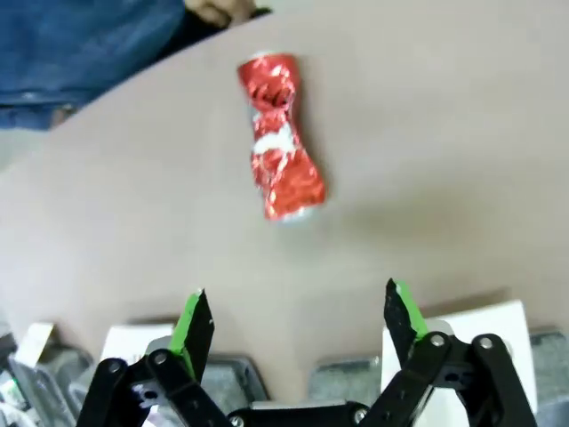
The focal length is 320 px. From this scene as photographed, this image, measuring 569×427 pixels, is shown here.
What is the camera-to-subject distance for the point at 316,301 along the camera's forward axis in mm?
305

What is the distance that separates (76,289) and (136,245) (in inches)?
7.49

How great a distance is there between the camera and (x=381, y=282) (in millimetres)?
280

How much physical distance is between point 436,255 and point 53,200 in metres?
0.522

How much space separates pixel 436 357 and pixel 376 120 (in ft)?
0.689

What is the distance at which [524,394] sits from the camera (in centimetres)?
6.2

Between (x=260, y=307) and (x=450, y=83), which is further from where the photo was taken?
(x=260, y=307)

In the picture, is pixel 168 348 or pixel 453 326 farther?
pixel 453 326

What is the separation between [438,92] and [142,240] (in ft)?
1.145

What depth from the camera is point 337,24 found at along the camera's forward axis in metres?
0.245

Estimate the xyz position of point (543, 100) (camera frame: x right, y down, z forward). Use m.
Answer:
(0.219, -0.100, 0.197)

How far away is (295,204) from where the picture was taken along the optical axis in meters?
0.247

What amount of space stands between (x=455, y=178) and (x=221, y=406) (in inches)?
11.91

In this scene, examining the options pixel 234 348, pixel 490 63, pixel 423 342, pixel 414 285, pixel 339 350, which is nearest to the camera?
pixel 423 342

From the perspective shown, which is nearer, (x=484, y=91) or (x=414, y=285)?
(x=484, y=91)

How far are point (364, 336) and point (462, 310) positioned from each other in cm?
9.8

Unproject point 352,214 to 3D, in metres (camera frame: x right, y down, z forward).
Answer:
(0.059, -0.003, 0.277)

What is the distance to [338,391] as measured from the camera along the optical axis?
0.263 metres

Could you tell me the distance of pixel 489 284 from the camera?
9.68 inches

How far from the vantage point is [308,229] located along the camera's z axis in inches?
11.52

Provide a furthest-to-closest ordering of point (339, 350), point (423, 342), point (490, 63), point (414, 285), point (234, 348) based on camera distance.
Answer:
point (234, 348) > point (339, 350) > point (414, 285) > point (490, 63) > point (423, 342)

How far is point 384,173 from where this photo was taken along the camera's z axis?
0.260 metres

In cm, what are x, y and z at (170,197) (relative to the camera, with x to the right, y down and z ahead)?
(-12.3, -2.4, 33.7)
